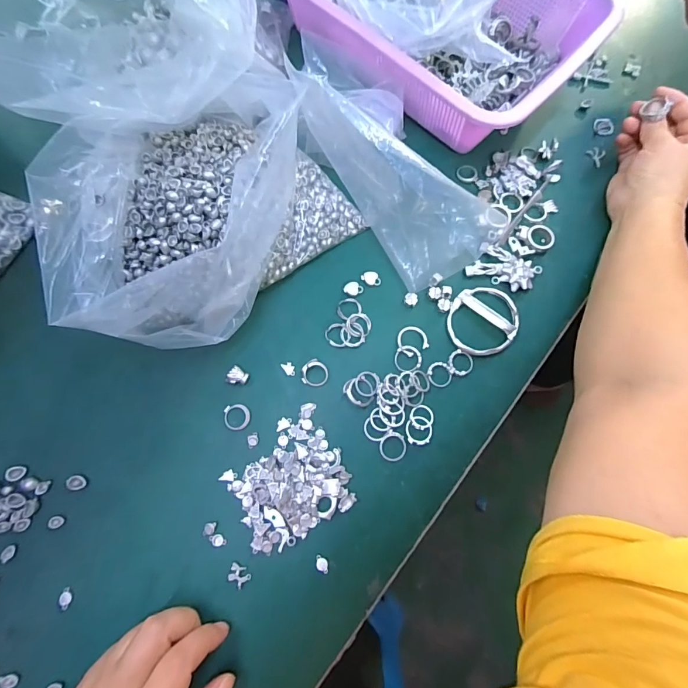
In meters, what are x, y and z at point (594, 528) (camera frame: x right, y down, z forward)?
(0.114, 0.084, 0.190)

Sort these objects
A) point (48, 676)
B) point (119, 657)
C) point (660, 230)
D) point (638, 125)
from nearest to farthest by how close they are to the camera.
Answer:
point (119, 657) < point (48, 676) < point (660, 230) < point (638, 125)

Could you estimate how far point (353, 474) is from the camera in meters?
0.321

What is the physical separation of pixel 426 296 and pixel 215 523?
252 mm

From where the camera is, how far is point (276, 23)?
1.344 ft

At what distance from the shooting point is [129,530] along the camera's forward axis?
0.310 meters

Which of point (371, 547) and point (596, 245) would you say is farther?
point (596, 245)

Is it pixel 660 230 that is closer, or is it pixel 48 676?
pixel 48 676

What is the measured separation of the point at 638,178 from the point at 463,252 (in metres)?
0.167

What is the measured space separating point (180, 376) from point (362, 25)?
1.137ft

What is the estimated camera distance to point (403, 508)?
1.047ft

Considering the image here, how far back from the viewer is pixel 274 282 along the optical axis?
34.8 cm

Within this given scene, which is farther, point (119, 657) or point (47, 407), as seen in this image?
point (47, 407)

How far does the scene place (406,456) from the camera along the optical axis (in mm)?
327

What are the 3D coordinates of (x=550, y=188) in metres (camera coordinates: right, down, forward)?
(0.209, -0.158, 0.395)

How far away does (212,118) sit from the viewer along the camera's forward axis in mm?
349

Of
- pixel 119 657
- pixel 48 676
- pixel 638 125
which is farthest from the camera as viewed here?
pixel 638 125

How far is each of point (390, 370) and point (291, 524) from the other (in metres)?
0.142

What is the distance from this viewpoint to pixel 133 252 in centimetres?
29.5

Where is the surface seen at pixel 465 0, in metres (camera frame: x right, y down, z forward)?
(0.102, -0.289, 0.315)

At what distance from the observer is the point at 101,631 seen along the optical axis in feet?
0.951

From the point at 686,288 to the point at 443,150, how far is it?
0.794 ft

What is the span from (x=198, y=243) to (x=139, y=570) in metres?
0.245
